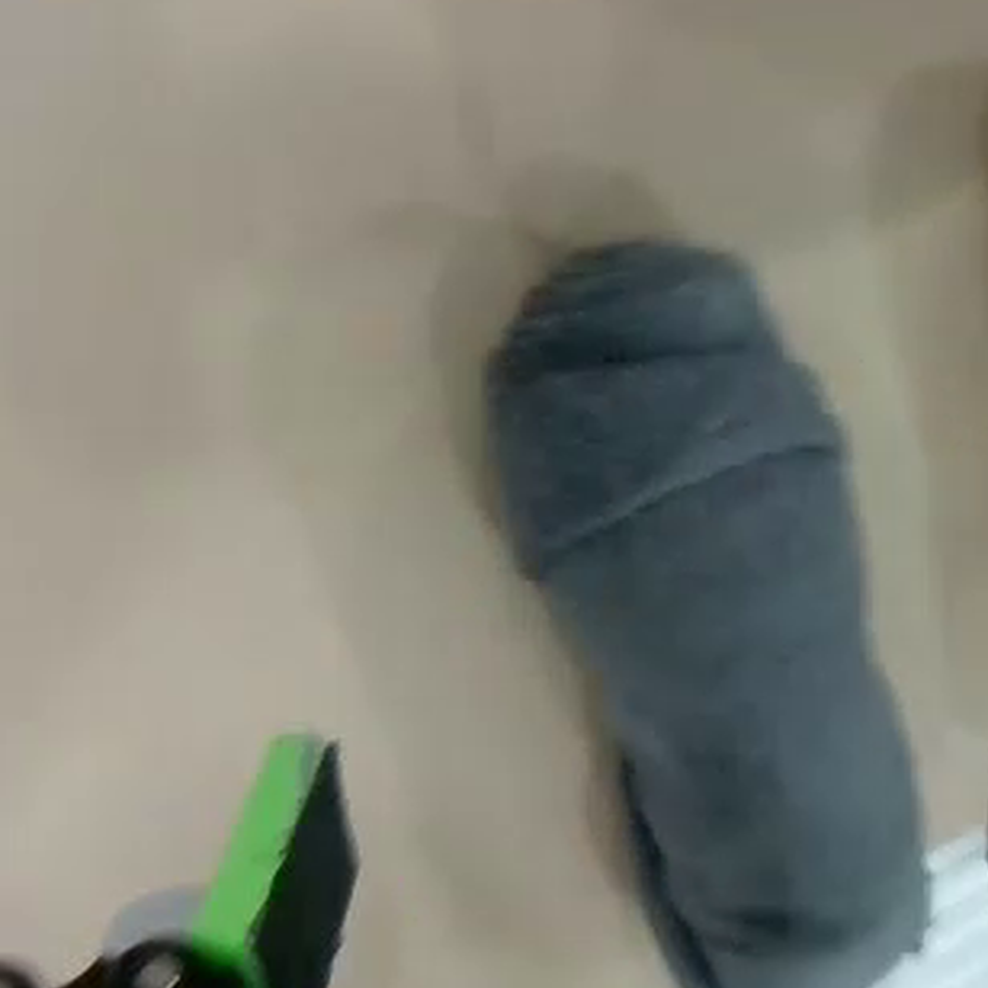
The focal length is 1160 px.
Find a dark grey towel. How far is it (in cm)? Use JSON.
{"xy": [672, 463], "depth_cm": 24.0}
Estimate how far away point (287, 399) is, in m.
0.269
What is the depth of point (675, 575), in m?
0.246
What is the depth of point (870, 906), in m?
0.271
